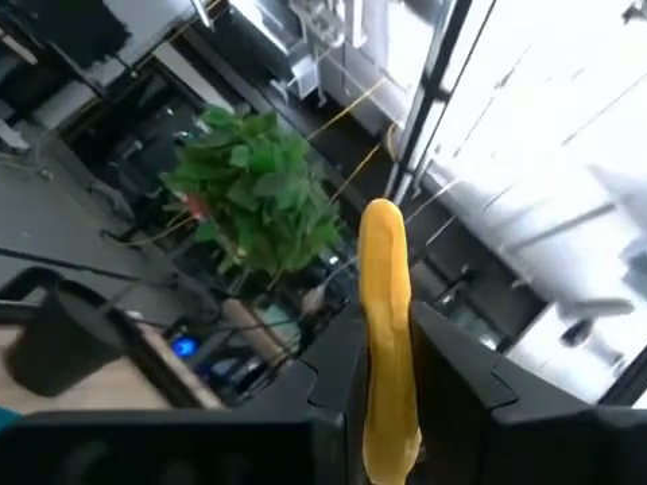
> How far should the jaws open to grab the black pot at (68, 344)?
Around 9.3 centimetres, I'd say.
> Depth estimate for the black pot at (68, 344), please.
Depth: 48.6 centimetres.
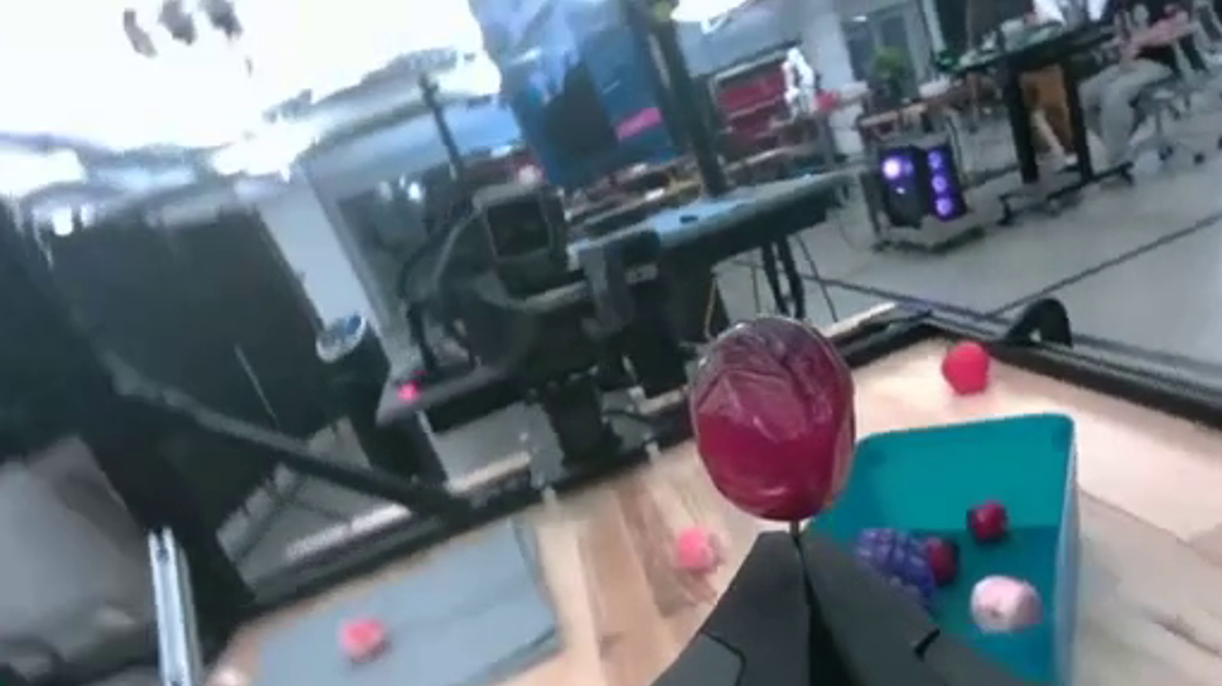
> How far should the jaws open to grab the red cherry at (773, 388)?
Around 2.0 centimetres, I'd say.
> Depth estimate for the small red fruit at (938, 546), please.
Depth: 42.0 centimetres.
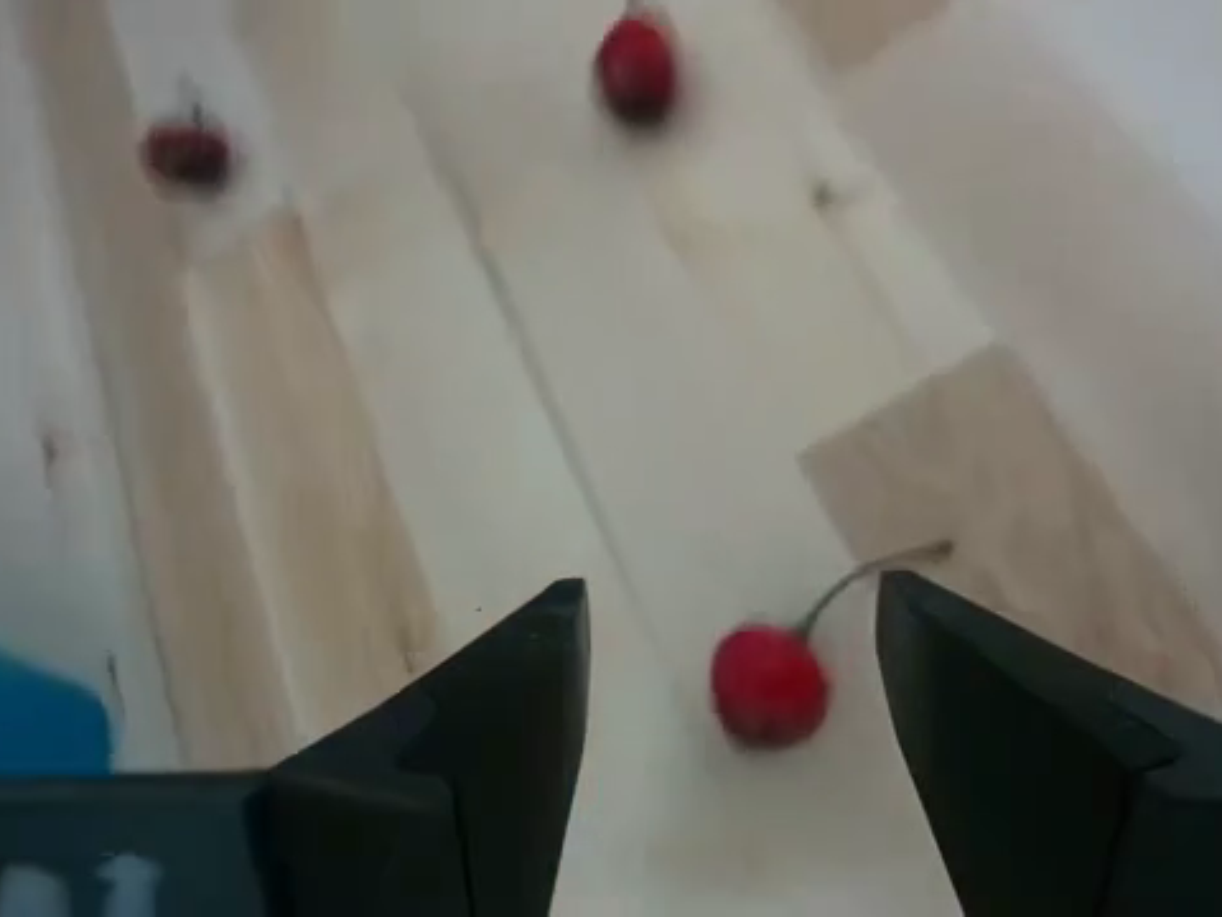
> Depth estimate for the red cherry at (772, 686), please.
Depth: 14.1 centimetres.
